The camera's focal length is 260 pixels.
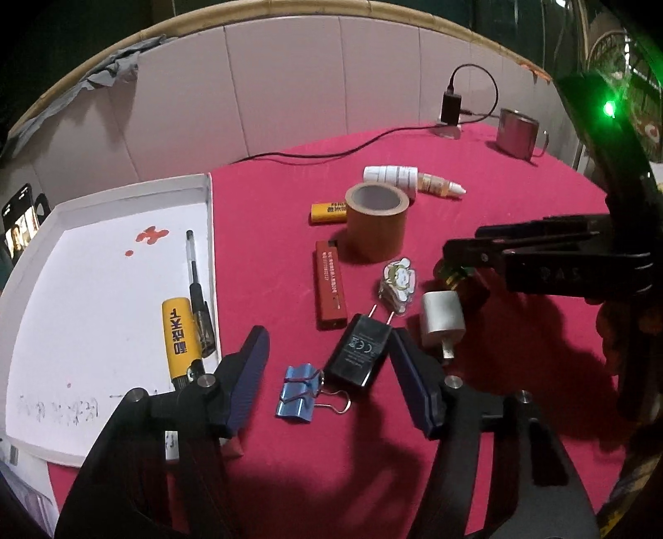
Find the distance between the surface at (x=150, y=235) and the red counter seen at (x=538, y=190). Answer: They're about 54.7 centimetres apart.
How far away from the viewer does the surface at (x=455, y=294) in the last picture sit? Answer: That's 15.1 centimetres.
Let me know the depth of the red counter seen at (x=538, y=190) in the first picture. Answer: The camera is 29.0 centimetres from the red counter seen at (x=538, y=190) in the first picture.
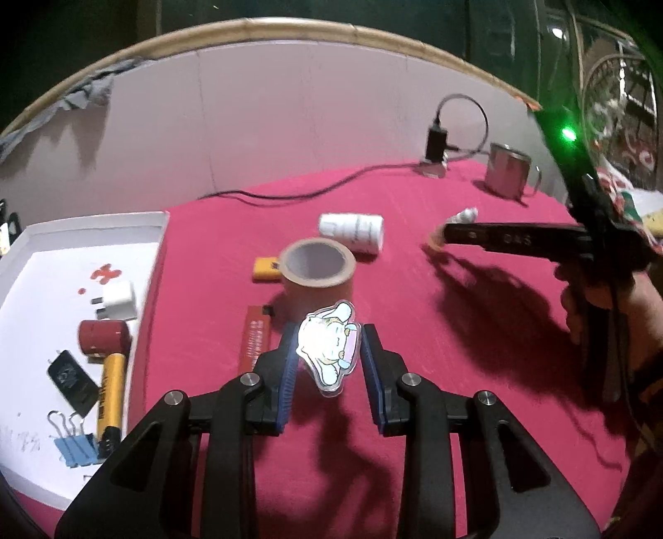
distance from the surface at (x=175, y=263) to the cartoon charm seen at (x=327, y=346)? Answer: That's roughly 21.5 centimetres.
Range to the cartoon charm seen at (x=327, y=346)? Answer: 11.3 centimetres, roughly.
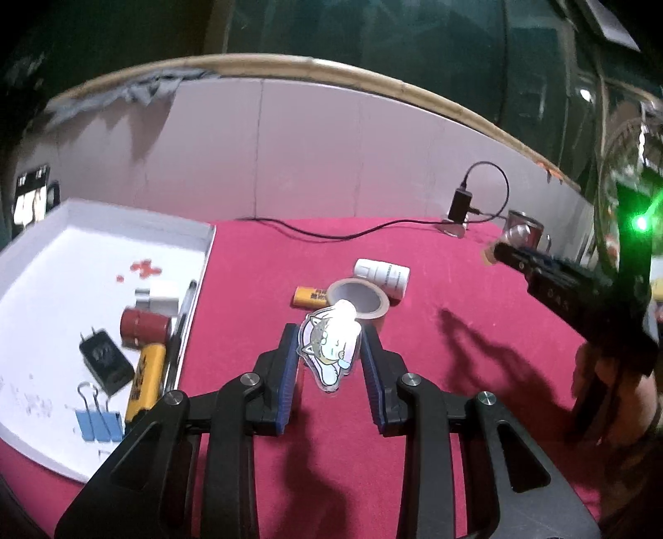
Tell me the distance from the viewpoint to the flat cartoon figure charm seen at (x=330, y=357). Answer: Close to 10.9 centimetres.
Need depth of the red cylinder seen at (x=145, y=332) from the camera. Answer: Its depth is about 15.4 centimetres.
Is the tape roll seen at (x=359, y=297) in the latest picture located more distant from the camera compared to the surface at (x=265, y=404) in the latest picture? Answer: Yes
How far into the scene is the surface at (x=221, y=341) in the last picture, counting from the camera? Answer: It's roughly 20.1 centimetres from the lens.
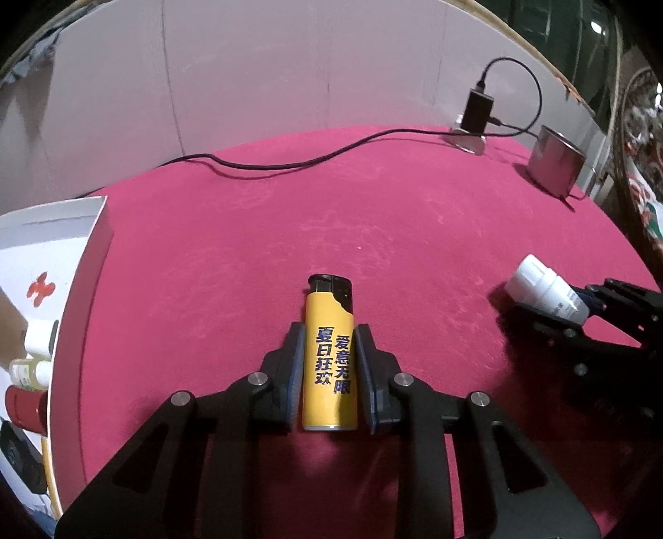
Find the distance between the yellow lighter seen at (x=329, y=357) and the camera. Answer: 10.9 centimetres or so.
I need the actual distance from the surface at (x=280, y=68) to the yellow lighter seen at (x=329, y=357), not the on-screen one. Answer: About 31.0 centimetres apart.
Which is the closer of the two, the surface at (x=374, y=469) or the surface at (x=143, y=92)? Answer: The surface at (x=374, y=469), it seems.
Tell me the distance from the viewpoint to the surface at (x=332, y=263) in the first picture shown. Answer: That's 19.7 centimetres.
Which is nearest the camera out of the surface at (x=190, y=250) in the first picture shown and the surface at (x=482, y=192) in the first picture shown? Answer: Should be the surface at (x=190, y=250) in the first picture shown.
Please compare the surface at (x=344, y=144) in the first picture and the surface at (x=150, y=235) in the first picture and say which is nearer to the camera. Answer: The surface at (x=150, y=235) in the first picture is closer to the camera.
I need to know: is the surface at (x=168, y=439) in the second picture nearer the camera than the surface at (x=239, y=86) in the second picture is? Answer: Yes
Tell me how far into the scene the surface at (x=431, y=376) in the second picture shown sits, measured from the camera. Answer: Estimated at 14.9 centimetres.
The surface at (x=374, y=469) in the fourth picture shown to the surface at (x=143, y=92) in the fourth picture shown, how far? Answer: Just about 37.8 centimetres.
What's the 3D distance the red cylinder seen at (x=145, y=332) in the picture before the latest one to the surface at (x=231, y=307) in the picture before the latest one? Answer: About 9.6 centimetres, straight-line.
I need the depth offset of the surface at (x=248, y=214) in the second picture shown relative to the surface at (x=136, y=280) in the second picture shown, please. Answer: Roughly 11.5 centimetres farther from the camera.
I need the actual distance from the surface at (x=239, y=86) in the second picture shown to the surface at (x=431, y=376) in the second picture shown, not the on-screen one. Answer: ~43.0 centimetres
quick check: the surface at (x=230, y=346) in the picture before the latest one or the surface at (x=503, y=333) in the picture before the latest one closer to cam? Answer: Should be the surface at (x=230, y=346) in the picture before the latest one.
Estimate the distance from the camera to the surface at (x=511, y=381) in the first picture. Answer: The camera is 12.8 centimetres from the surface at (x=511, y=381) in the first picture.
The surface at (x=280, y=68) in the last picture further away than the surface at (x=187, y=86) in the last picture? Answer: Yes
